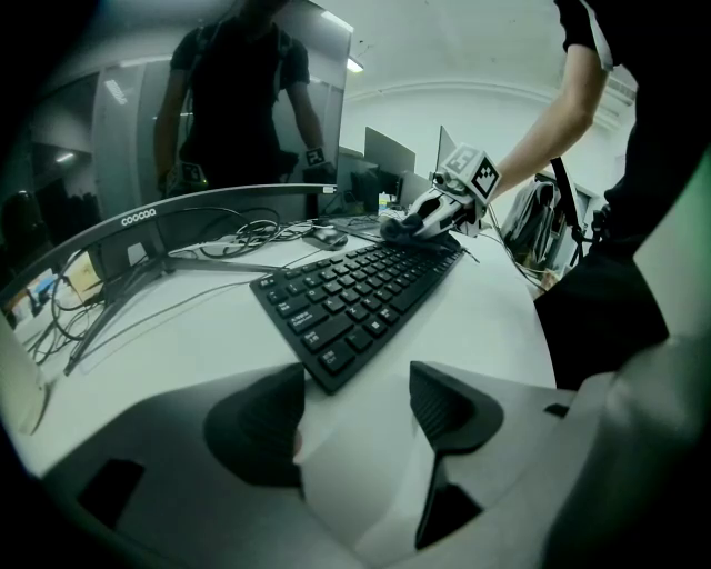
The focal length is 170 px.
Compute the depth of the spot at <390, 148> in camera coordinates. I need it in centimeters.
The depth is 86.8cm.
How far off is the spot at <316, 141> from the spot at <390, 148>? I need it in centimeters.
Around 91.5cm, point to point.
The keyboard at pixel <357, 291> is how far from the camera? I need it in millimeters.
Looks like 166mm.
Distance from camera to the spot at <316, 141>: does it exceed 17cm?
Yes.
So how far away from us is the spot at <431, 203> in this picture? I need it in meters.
Maybe 0.299m.
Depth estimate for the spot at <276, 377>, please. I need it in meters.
The camera is 0.070m from the spot at <276, 377>.
